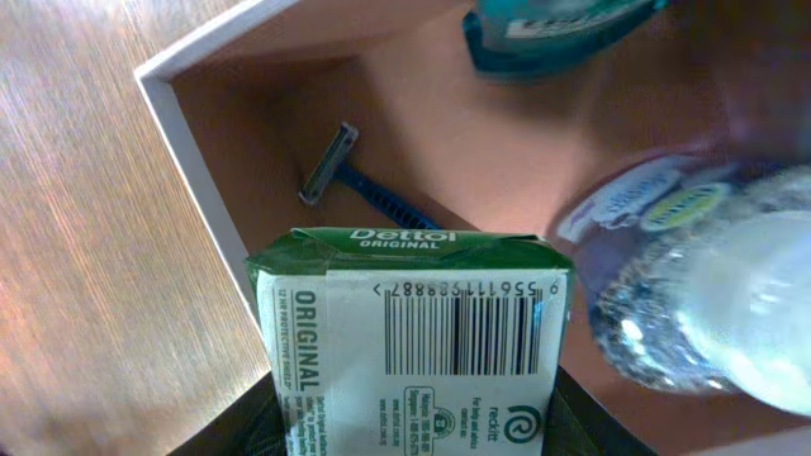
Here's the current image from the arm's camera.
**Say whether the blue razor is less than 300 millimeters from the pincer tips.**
Yes

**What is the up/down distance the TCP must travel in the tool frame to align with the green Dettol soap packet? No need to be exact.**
26 millimeters up

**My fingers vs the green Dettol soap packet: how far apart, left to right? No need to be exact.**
2 millimeters to the right

